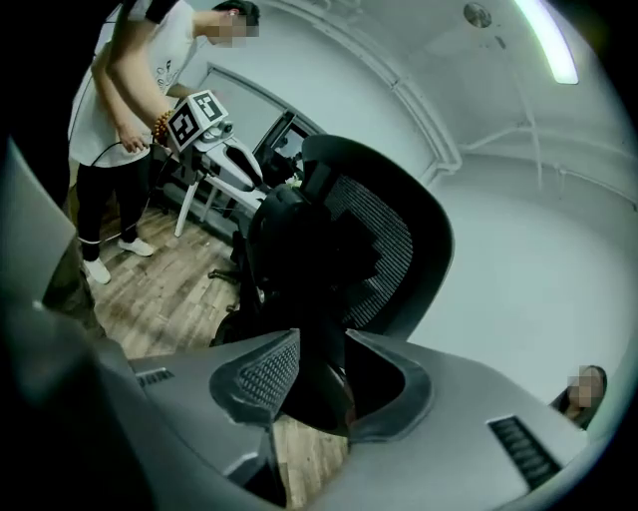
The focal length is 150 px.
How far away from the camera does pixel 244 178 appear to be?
227mm

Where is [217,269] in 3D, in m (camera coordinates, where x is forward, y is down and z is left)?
(1.323, 0.153, 1.040)

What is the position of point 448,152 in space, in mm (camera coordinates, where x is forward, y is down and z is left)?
(1517, -1457, -1788)

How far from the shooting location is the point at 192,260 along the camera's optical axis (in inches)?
47.65

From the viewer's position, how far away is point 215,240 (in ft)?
5.51

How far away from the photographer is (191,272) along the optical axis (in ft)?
3.64

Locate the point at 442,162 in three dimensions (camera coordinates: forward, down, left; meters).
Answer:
(1.732, -1.420, -1.839)

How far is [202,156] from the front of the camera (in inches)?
7.88

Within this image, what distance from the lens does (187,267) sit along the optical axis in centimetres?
111.4

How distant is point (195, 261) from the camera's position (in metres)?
1.23

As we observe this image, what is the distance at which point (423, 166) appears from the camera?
1891mm

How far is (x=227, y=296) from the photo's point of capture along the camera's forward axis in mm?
1222
